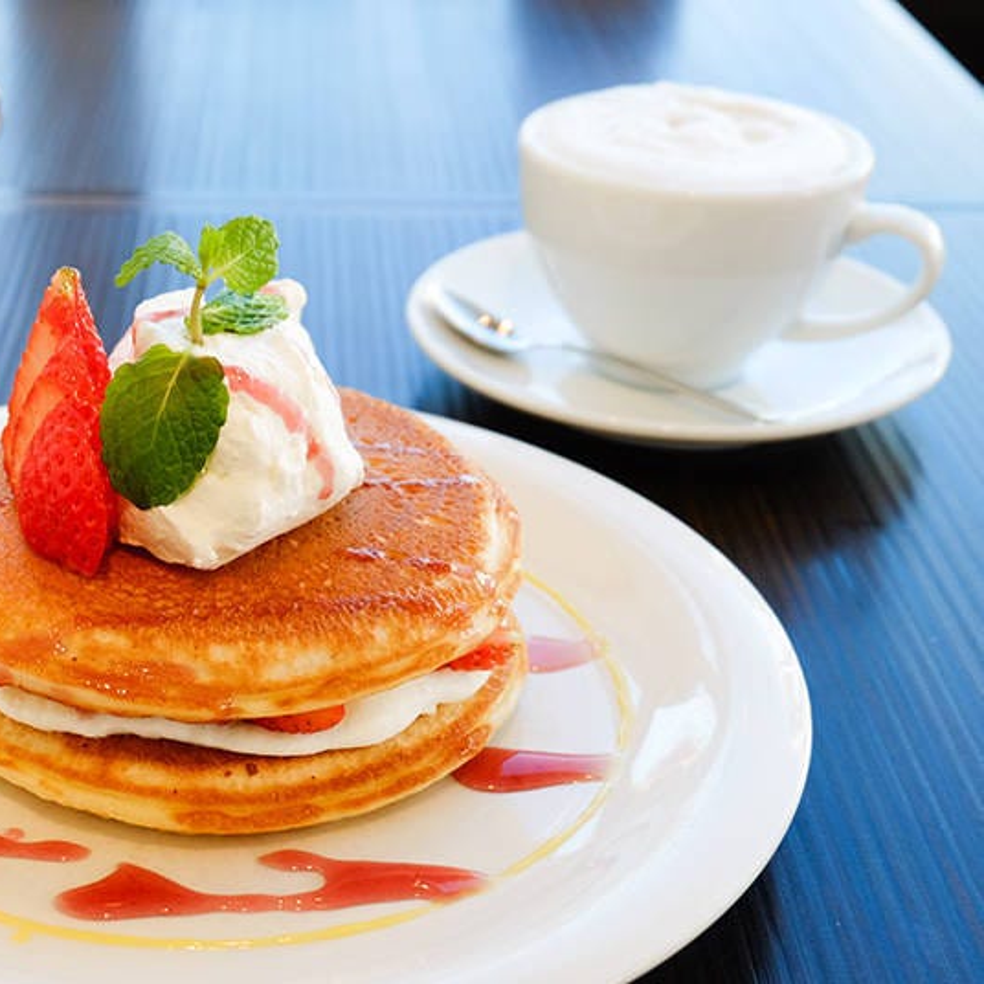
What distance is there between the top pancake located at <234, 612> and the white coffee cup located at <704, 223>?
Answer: 8.3 in
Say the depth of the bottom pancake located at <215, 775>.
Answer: 19.6 in
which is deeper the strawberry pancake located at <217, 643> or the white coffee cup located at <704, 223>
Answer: The white coffee cup
